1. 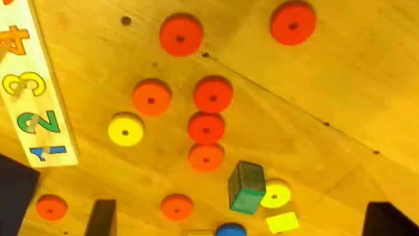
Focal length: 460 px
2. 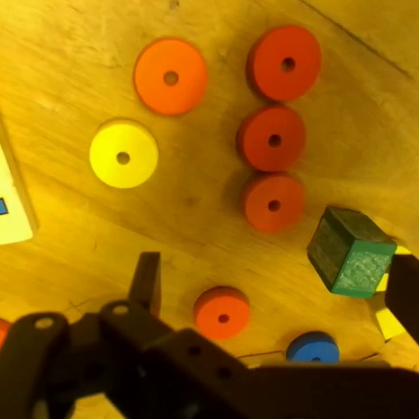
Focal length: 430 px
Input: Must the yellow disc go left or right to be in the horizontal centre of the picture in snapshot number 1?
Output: right
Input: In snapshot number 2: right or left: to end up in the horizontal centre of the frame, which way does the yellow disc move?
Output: right
